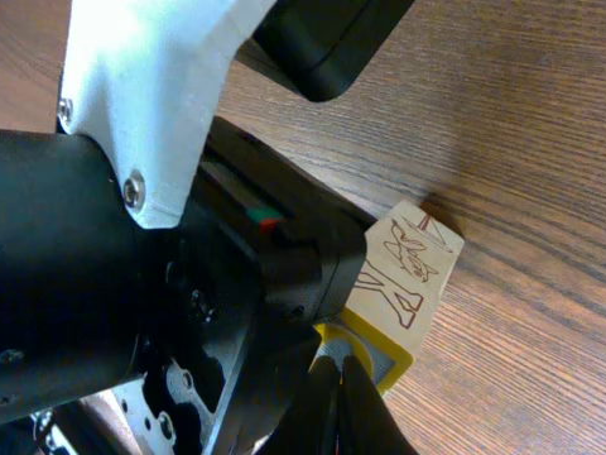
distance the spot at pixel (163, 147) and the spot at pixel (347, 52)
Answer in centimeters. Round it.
4 cm

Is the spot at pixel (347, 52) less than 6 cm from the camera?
no

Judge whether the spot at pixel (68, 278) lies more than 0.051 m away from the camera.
yes

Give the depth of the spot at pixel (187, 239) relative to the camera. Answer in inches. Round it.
3 in

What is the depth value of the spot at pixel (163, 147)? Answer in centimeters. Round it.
8 cm

